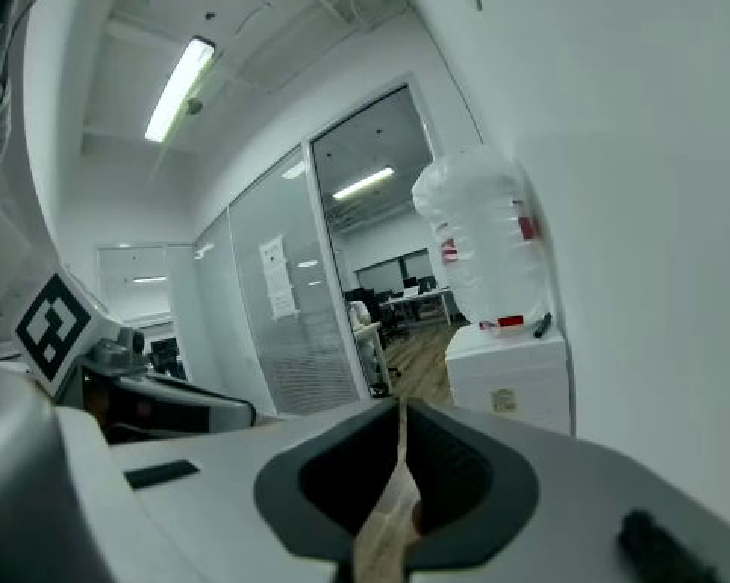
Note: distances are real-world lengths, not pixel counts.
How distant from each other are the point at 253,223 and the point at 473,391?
89.74 inches

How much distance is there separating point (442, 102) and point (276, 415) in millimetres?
3103

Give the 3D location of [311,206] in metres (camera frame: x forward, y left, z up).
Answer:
(1.681, 0.417, 0.637)

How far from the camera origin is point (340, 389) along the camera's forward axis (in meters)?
1.748

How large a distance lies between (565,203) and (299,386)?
2.228 metres

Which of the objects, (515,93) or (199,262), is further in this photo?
(199,262)

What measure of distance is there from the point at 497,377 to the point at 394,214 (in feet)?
13.641

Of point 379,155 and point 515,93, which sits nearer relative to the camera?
point 515,93

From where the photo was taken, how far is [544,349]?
38.1 cm

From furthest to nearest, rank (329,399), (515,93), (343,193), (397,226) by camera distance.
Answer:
(397,226), (343,193), (329,399), (515,93)

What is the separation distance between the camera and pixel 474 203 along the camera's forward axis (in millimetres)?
453

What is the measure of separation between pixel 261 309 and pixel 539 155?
2316 mm

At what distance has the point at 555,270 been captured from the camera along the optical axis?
1.238 ft

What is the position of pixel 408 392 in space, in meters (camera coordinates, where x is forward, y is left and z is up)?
(2.121, -0.406, -1.008)

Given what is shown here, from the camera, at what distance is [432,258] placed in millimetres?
4000

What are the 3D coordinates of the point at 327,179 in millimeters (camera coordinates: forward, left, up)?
(3658, 663, 1878)

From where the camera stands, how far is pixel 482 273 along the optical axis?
0.465 meters

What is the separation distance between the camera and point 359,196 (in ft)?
13.565

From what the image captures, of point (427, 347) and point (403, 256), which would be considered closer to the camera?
point (427, 347)

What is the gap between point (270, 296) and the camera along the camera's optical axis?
6.719ft

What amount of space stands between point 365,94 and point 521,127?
1543 mm

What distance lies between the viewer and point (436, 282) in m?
4.075

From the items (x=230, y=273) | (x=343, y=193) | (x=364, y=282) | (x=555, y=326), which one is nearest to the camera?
(x=555, y=326)
